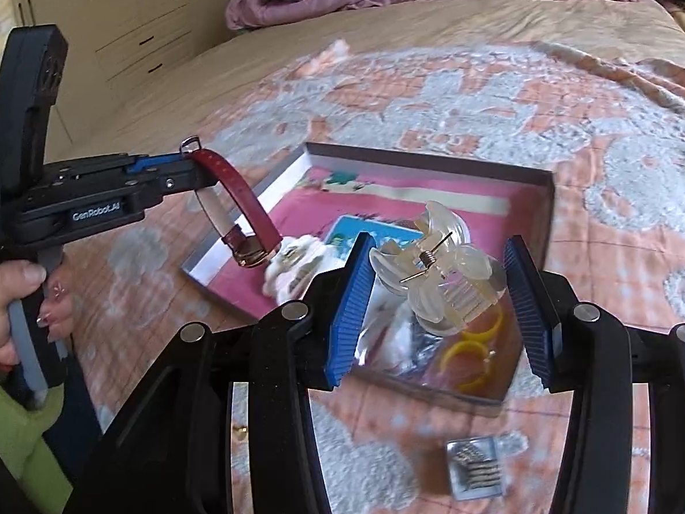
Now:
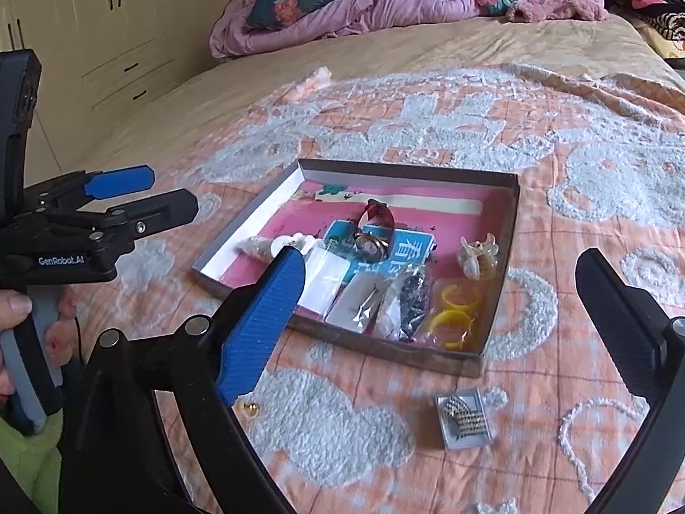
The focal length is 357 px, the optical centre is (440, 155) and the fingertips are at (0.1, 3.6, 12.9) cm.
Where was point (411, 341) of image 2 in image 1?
[421, 376]
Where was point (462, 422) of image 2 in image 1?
[475, 473]
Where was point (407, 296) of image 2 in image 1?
[420, 317]
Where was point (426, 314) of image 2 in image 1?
[442, 341]
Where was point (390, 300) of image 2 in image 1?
[399, 323]
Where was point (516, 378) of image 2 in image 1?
[540, 421]
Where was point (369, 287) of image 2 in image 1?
[376, 305]
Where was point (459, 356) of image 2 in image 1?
[476, 401]
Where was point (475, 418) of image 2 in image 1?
[489, 469]
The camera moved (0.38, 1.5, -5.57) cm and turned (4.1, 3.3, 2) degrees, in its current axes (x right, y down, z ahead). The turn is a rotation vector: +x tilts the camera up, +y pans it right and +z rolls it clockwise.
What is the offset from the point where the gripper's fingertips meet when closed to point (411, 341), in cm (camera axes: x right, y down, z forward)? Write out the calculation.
Match in image 1: (421, 376)
Lens distortion: too large to triangulate
Depth ≈ 24.3 cm
Right of the camera ≈ -2.2 cm
Down from the camera ≈ 14.1 cm
From the fingertips = (right, down, depth) - fingertips = (-2.2, 14.1, 24.3) - (0.1, 3.6, 12.9) = (-2.3, 10.5, 11.4) cm
Between the fingers? no
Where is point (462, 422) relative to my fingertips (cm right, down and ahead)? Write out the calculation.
Match in image 1: (475, 473)
Lens distortion: too large to triangulate
Depth ≈ 18.6 cm
Right of the camera ≈ 1.5 cm
Down from the camera ≈ 17.6 cm
From the fingertips = (right, down, depth) - fingertips = (1.5, 17.6, 18.6) - (0.1, 3.6, 12.9) = (1.4, 14.0, 5.7) cm
Between the fingers? no
